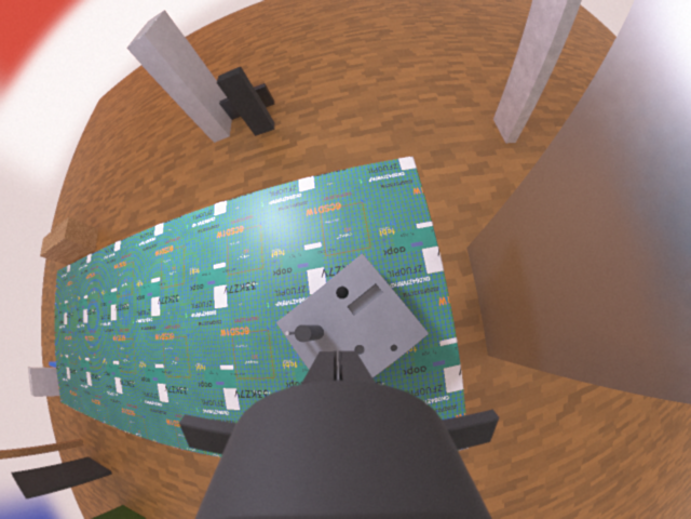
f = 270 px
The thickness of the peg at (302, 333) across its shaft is 2 cm.
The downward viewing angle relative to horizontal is 73°.
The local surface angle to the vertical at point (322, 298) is 90°.
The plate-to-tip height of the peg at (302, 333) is 6 cm.
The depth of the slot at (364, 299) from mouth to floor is 1 cm.
